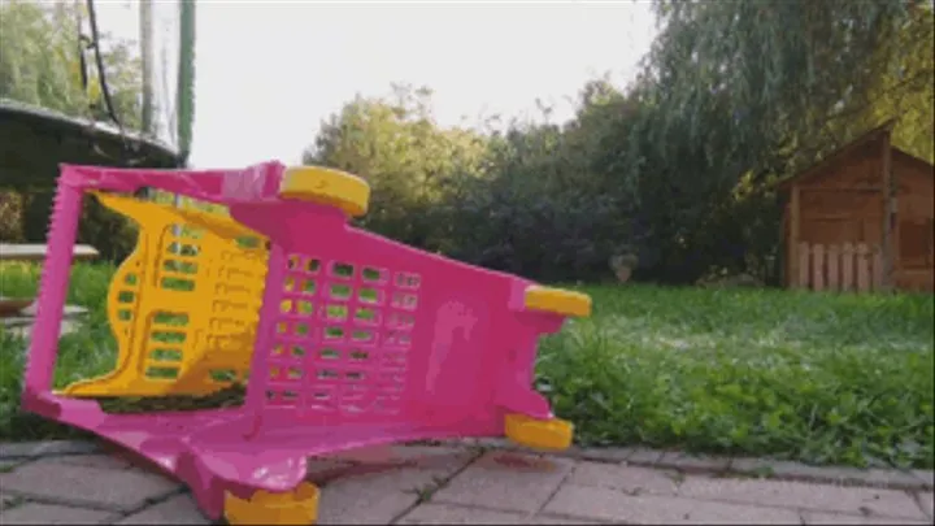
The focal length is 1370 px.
What's the distance to the yellow plastic basket from the camera position? Reply in plain English.

About 5 feet.

Which is further into the scene, the point at (90,85) or the point at (457,381)? Reply in plain English.

That would be the point at (90,85).

From this vantage point, how far off is the point at (383,377)? Reply in plain English.

Approximately 4 feet.

How far is the point at (383,377) to the point at (90,85)? Reply in plain English.

Around 3 feet.

How far away does the point at (534,421) sit from the point where this was shot? Reply in plain English.

Maybe 4 feet.

